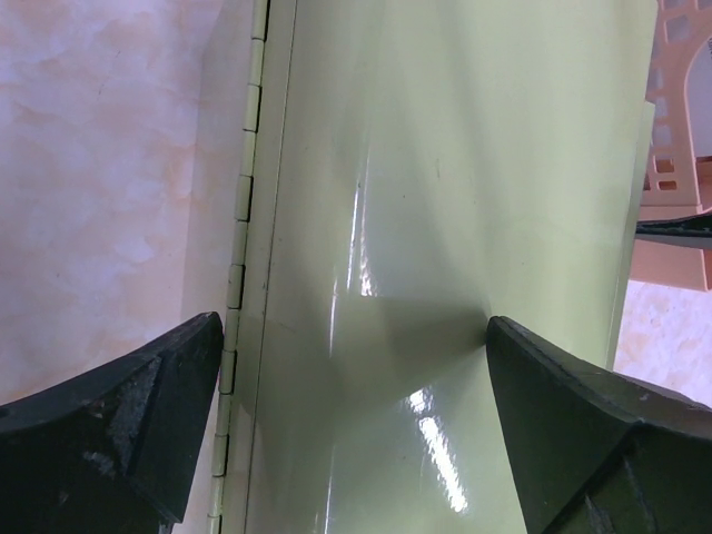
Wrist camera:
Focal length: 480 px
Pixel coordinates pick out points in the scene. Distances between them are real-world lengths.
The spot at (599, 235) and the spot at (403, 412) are 9.9 centimeters apart.
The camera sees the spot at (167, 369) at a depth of 10.6 centimeters.
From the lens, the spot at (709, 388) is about 52.8 centimeters away.
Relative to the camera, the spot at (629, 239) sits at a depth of 18.7 centimeters.
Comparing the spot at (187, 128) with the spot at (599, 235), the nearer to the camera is the spot at (599, 235).
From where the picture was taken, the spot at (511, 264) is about 15.0 centimeters away.
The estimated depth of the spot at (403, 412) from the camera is 13.5 centimeters.
